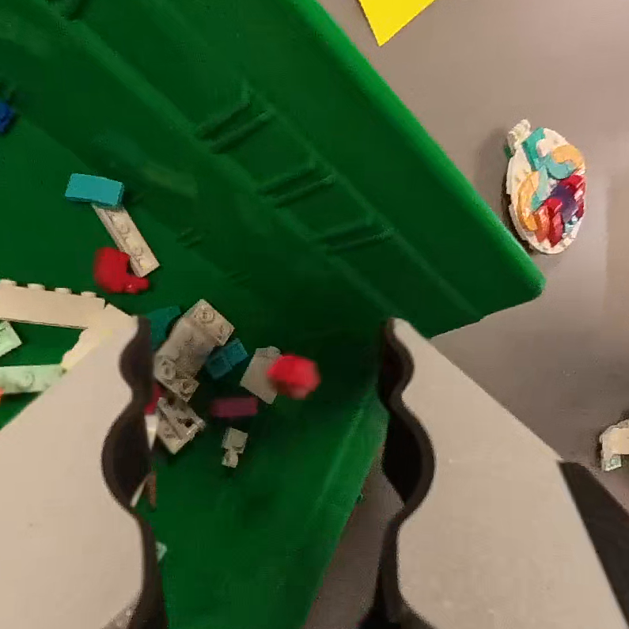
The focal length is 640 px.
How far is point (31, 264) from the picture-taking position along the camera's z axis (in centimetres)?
19.2

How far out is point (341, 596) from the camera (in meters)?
0.260

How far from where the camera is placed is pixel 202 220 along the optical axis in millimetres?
210

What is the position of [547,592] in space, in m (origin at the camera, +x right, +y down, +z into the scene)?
(0.027, 0.033, 0.072)

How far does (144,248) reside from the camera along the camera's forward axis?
211 mm

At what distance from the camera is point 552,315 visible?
1.209ft

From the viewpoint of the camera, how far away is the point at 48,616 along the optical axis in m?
0.065

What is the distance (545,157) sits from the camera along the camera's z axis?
0.348 meters

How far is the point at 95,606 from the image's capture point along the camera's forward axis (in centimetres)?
6.6

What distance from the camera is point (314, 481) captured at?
0.661ft
